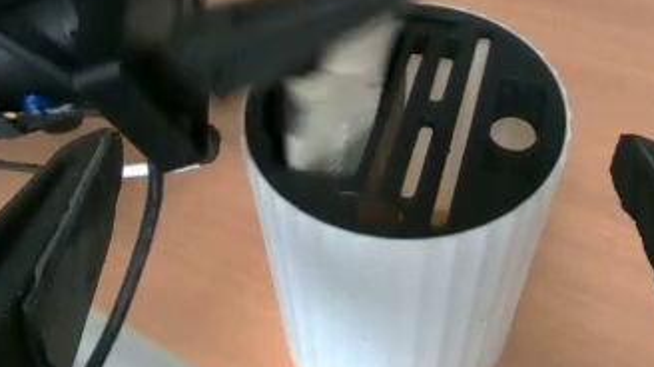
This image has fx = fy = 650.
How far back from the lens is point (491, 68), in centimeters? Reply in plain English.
Point (491, 68) has a depth from the camera of 30.9 cm.
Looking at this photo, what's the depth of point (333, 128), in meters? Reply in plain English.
The distance from the camera to point (333, 128) is 0.297 m.
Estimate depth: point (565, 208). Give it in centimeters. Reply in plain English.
In this image, the depth of point (565, 208) is roughly 49.4 cm.
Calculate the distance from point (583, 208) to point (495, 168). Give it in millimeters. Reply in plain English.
Between point (583, 208) and point (495, 168), the distance is 242 mm.
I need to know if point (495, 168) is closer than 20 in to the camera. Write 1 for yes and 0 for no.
1
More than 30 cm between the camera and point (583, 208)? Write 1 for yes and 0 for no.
1
